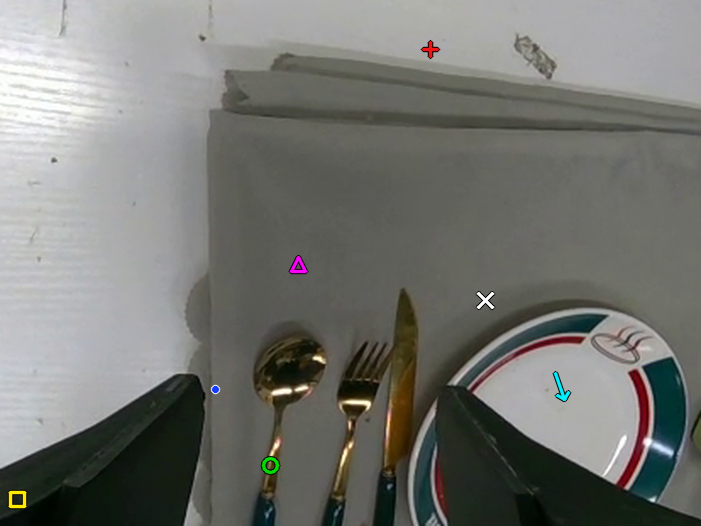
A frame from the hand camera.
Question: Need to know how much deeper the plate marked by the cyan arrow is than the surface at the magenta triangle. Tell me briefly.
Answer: 8 centimeters, approximately.

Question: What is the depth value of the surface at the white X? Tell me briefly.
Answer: Depth: 39 centimeters.

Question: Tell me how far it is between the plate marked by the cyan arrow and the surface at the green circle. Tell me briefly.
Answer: About 19 centimeters apart.

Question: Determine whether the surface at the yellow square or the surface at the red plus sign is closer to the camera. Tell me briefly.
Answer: The surface at the yellow square is closest.

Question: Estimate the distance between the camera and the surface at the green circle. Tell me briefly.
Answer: Roughly 37 centimeters from the viewpoint.

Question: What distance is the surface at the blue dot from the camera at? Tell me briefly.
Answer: That's 35 centimeters.

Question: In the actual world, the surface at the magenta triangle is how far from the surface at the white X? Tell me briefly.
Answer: Roughly 12 centimeters.

